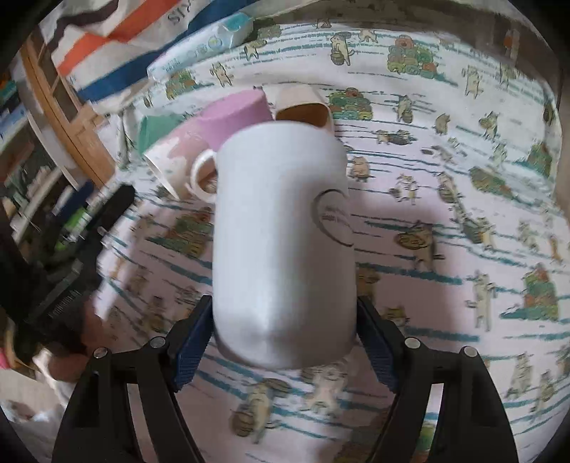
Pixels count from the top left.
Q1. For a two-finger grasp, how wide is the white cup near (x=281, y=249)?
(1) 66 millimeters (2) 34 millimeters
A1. (1) 66 millimeters

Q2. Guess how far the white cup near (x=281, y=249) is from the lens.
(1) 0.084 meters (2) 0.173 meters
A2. (1) 0.084 meters

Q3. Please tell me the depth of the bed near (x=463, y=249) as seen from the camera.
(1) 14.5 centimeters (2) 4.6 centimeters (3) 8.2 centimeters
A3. (1) 14.5 centimeters

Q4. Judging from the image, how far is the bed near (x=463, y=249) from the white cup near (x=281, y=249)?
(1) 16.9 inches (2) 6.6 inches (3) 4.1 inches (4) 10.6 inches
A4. (2) 6.6 inches

